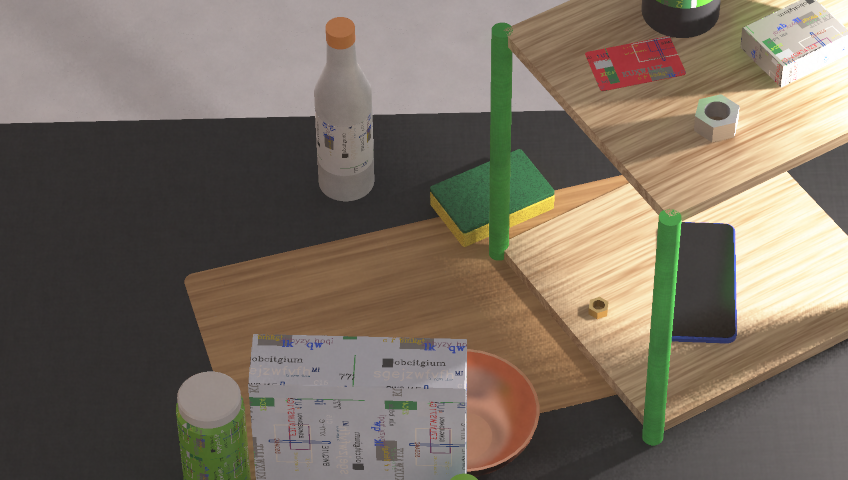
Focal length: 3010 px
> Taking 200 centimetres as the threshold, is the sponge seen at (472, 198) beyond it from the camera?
yes
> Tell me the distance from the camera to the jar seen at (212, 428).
285 centimetres
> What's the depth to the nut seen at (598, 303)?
310 centimetres
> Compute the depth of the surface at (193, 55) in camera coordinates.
439 centimetres
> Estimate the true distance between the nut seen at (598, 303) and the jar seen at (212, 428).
47 centimetres
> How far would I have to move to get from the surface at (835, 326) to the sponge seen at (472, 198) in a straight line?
41 centimetres
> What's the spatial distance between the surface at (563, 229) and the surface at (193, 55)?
133 centimetres
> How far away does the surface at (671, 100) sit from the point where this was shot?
286 centimetres
